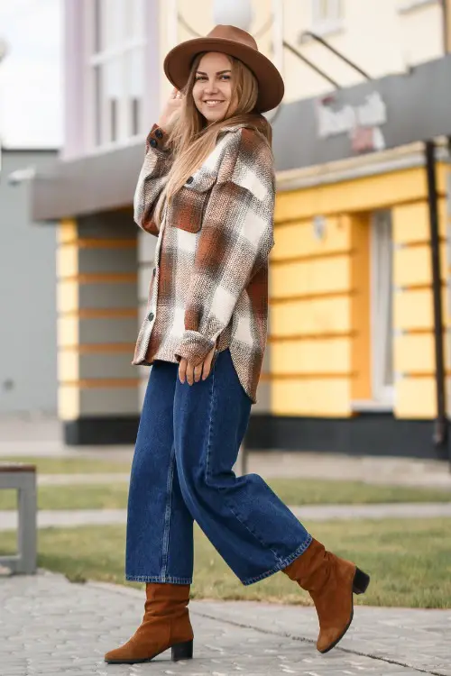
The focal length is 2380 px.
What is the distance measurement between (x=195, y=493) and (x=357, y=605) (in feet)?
7.34

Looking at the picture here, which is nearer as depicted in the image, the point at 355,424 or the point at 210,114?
the point at 210,114

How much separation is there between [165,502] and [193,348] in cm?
55

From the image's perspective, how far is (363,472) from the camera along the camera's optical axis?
21.7m

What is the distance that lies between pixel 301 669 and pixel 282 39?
726 inches

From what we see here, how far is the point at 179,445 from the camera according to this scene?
7.04m

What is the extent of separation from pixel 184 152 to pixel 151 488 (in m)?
1.04

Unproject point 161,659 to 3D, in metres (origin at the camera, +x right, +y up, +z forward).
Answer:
(-0.20, -0.99, 7.33)

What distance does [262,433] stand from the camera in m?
27.2

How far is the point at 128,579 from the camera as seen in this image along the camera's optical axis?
283 inches

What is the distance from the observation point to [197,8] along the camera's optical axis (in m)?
28.6

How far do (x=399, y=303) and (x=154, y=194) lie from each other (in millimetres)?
16434

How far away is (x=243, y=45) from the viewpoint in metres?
7.15

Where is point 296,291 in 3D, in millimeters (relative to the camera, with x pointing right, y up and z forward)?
(790, 518, 26497)

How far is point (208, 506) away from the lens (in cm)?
702

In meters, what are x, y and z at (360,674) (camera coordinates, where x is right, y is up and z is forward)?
(0.38, -0.95, 6.67)

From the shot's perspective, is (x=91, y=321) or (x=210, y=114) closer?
(x=210, y=114)

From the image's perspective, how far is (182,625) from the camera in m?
7.24

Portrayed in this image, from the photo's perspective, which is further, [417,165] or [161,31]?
[161,31]

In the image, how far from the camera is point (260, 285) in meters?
7.26

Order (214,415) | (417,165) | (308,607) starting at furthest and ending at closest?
(417,165) → (308,607) → (214,415)

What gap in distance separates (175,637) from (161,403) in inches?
28.0

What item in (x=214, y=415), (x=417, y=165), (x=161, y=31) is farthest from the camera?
(x=161, y=31)
